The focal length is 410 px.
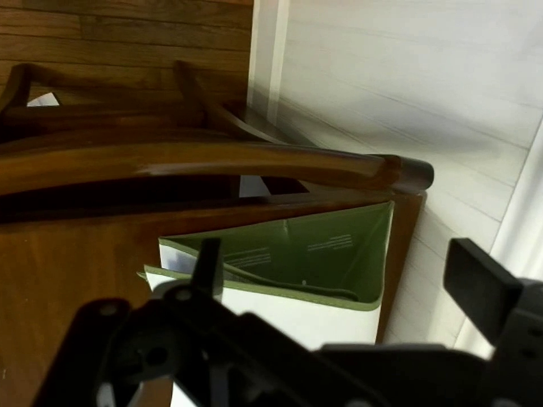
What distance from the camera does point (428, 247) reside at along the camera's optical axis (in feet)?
1.94

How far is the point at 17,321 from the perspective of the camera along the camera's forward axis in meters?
0.45

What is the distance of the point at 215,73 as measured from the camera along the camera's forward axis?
1.23m

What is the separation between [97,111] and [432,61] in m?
0.56

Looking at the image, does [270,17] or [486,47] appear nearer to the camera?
[486,47]

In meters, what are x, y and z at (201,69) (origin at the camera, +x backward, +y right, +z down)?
(-1.212, -0.207, -0.393)

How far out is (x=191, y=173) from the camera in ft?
0.82

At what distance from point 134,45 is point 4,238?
33.52 inches

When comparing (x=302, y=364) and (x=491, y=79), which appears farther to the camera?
(x=491, y=79)

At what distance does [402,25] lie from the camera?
0.63 metres

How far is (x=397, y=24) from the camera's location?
25.08 inches

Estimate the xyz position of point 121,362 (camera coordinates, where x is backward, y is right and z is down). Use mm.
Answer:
(-98, -36, 38)

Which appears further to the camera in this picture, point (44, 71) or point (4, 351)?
point (44, 71)

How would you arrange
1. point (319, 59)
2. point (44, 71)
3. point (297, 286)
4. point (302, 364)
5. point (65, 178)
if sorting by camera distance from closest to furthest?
point (302, 364) → point (65, 178) → point (297, 286) → point (319, 59) → point (44, 71)

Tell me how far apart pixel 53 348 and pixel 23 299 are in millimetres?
82

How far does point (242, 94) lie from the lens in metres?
1.29

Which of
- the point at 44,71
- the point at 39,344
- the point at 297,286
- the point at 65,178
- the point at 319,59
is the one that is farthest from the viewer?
the point at 44,71

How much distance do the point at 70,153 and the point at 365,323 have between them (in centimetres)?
27.9

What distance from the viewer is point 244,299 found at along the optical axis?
0.39m

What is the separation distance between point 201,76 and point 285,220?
2.811 feet

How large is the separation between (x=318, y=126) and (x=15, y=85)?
657 millimetres

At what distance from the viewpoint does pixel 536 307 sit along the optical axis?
0.364 ft

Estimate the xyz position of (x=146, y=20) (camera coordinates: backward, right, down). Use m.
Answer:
(-1.098, -0.333, -0.488)
